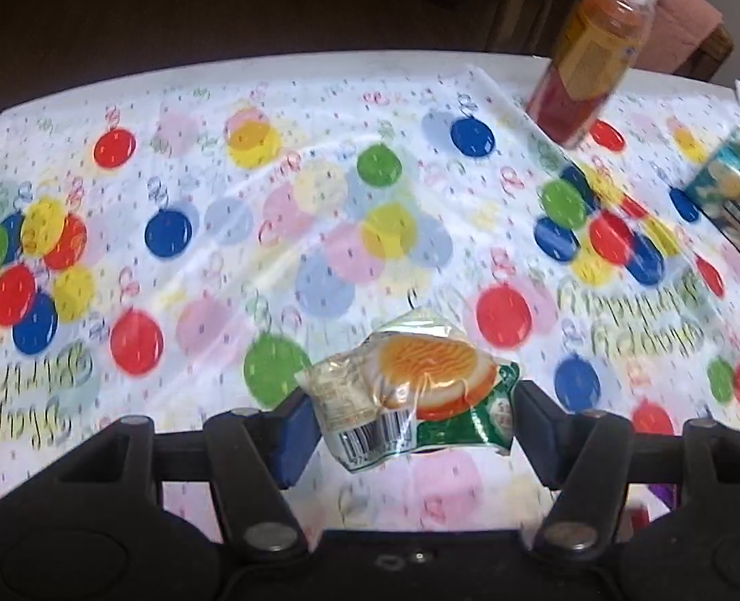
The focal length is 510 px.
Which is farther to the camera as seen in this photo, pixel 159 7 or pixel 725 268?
pixel 159 7

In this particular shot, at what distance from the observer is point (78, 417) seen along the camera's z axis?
0.969 feet

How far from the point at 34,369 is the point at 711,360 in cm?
53.5

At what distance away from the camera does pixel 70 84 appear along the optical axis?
134.2 centimetres

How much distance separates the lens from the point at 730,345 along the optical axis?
14.13 inches

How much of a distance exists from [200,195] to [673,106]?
548 millimetres

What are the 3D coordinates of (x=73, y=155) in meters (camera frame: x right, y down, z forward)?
(-0.267, -0.123, 0.383)

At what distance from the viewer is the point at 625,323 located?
37.0 cm

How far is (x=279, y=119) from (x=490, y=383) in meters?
0.35

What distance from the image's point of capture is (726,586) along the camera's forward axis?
0.138ft

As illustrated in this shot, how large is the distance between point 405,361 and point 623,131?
469 mm

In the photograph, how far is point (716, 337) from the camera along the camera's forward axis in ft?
1.20

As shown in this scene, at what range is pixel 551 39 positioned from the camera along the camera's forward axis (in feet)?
2.60

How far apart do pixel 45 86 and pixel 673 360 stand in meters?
1.81

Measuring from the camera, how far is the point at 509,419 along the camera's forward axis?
0.13 metres

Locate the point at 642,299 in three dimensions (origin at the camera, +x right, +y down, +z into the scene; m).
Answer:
(0.228, 0.001, 0.385)

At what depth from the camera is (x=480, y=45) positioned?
5.250ft

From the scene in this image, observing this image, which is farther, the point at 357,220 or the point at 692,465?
the point at 357,220

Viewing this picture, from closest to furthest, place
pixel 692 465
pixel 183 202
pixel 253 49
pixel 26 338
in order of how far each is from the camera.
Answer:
pixel 692 465 → pixel 26 338 → pixel 183 202 → pixel 253 49

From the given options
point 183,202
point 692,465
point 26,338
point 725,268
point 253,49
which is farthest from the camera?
point 253,49

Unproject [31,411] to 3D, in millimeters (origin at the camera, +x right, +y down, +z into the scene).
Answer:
(-236, 79, 290)

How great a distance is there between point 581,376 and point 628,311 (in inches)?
3.09

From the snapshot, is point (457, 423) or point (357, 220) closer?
point (457, 423)
